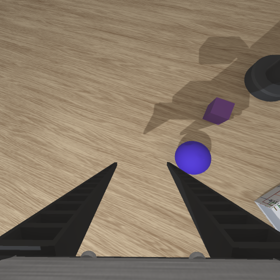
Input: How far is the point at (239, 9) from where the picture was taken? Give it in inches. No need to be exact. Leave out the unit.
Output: 11
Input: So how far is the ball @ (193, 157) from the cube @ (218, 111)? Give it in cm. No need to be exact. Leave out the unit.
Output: 10
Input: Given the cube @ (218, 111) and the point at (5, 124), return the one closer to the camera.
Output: cube @ (218, 111)
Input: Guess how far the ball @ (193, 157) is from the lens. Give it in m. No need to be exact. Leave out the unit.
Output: 0.17
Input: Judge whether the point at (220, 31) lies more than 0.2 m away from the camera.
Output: yes
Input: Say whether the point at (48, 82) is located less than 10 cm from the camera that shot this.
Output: no
